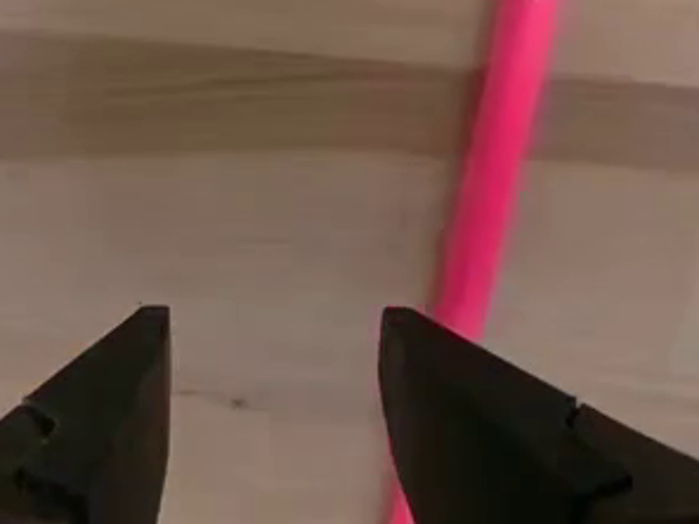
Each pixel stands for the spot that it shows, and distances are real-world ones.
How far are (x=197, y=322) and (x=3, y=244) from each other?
33 mm

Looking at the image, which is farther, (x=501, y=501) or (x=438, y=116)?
(x=438, y=116)

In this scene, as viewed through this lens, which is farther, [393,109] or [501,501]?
[393,109]

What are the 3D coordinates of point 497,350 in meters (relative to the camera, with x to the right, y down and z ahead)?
(0.023, 0.014, 0.130)

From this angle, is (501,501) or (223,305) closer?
(501,501)

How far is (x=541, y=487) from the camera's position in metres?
0.071

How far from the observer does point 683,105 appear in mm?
118

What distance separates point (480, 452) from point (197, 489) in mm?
69

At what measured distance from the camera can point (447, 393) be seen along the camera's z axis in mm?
87

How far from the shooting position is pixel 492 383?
8.6 centimetres

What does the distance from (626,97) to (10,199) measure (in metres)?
0.093

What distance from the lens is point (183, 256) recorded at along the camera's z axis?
0.118 metres

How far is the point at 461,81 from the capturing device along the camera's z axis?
113 mm

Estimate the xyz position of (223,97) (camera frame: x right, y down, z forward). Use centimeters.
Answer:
(-1.9, -2.4, 11.0)

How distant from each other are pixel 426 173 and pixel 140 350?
0.052m

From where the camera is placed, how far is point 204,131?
4.38 inches

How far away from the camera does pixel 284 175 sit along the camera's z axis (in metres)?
0.115

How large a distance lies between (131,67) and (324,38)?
0.093 feet

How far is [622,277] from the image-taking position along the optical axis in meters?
0.127

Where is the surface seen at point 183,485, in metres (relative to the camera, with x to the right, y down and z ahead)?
(-0.029, 0.039, 0.133)

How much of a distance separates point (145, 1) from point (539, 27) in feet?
0.181
